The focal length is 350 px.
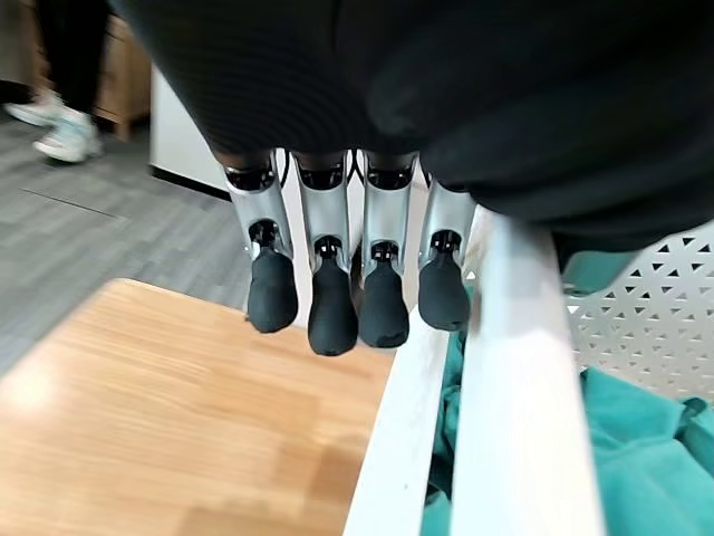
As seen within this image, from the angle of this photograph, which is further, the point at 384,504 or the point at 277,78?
the point at 384,504

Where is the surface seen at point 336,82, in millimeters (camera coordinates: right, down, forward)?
(-5, -36, 60)

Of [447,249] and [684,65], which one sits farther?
[447,249]

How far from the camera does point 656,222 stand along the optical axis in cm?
7.1

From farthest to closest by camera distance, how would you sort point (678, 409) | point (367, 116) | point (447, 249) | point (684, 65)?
point (678, 409), point (447, 249), point (367, 116), point (684, 65)

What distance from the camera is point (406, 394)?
14.1 cm

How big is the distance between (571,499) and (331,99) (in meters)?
0.09

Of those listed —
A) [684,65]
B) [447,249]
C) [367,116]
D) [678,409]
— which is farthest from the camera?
[678,409]

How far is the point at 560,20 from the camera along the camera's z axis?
0.04 metres

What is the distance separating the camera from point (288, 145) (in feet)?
0.25

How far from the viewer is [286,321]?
10.0 cm

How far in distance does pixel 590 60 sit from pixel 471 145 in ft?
0.07

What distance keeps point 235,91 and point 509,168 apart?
0.05 metres

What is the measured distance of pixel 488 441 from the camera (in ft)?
0.25

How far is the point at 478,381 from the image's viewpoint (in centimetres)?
8.9

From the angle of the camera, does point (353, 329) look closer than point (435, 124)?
No

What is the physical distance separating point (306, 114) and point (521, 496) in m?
0.09

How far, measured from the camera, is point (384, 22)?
0.05 meters

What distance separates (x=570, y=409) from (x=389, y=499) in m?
0.07

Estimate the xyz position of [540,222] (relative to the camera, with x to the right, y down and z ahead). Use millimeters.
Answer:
(47, -18, 95)

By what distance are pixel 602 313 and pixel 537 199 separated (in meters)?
0.28

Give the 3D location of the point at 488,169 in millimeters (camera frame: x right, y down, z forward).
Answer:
(23, -23, 66)

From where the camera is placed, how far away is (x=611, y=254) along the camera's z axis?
0.301ft
